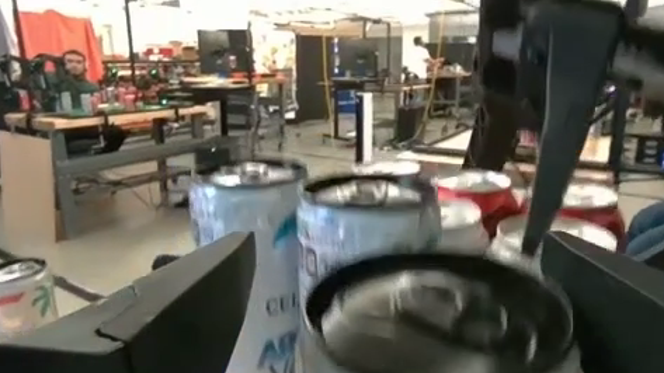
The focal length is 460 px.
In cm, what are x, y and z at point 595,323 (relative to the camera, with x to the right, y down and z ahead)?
(5.1, 2.6, 8.4)

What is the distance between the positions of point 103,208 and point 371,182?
175.72 inches

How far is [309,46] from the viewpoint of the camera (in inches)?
201.96

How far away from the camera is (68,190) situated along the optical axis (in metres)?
3.534

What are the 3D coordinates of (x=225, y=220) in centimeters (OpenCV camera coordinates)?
(-4.3, 1.4, 19.1)

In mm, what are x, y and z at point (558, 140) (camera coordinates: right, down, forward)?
(70, -14, 136)

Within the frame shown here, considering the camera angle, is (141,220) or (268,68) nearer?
(141,220)

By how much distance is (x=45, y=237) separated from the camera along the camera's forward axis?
3544 millimetres

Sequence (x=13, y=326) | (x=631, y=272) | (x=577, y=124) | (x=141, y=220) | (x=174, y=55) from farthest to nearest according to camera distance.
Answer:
(x=174, y=55) > (x=141, y=220) > (x=13, y=326) > (x=577, y=124) > (x=631, y=272)

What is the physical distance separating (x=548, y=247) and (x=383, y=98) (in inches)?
208.08

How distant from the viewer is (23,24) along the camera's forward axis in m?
3.851

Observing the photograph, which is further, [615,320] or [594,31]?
[594,31]

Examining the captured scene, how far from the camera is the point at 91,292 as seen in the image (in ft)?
8.875

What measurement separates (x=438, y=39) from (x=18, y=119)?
4.022 m

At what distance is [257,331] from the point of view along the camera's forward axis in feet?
0.667

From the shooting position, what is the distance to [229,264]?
0.091 meters

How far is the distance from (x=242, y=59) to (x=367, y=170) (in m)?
4.786

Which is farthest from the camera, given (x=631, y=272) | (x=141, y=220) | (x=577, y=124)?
(x=141, y=220)

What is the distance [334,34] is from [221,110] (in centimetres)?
158.4

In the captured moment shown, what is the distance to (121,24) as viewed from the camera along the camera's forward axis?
4334 millimetres

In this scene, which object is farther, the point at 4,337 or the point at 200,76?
the point at 200,76

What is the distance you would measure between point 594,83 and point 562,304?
7.9 centimetres

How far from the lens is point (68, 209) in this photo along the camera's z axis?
3.554 meters
